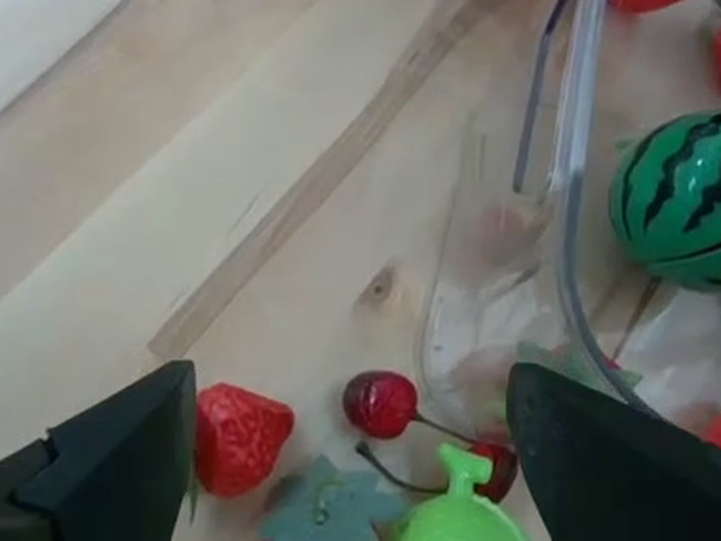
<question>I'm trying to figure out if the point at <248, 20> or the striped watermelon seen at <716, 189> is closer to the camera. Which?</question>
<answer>Looks like the striped watermelon seen at <716, 189>.</answer>
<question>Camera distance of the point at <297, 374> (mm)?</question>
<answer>About 204 millimeters.</answer>
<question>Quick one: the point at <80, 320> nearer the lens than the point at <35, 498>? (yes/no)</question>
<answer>no</answer>
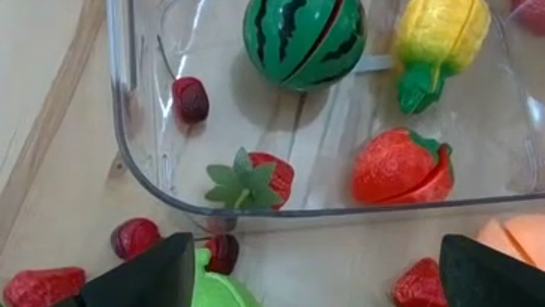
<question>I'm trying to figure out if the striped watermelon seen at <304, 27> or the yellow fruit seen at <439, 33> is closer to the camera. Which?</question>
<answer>Looks like the striped watermelon.</answer>
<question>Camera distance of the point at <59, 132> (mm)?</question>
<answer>About 250 millimeters.</answer>
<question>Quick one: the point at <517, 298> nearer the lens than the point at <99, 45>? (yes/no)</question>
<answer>yes</answer>
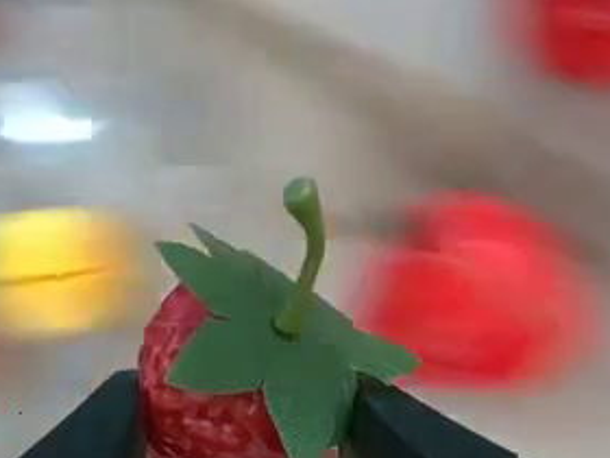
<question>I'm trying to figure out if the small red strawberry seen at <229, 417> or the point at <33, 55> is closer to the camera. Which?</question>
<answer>Looks like the small red strawberry seen at <229, 417>.</answer>
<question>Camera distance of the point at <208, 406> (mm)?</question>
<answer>About 92 millimeters.</answer>
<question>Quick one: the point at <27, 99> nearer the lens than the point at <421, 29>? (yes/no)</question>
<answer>no</answer>
